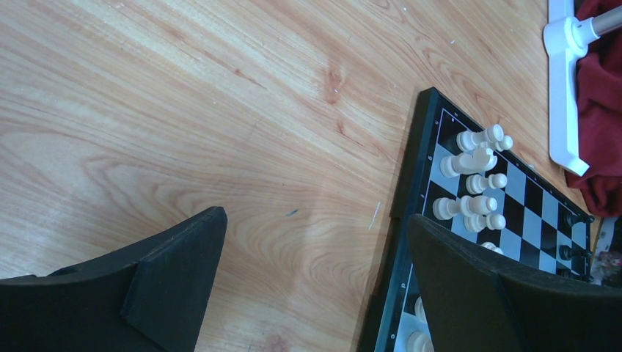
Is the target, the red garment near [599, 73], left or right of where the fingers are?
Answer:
right
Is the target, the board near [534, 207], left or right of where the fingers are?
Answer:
right
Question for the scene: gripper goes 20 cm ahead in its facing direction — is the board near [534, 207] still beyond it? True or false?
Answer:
false
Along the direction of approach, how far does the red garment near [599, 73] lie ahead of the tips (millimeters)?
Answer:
257
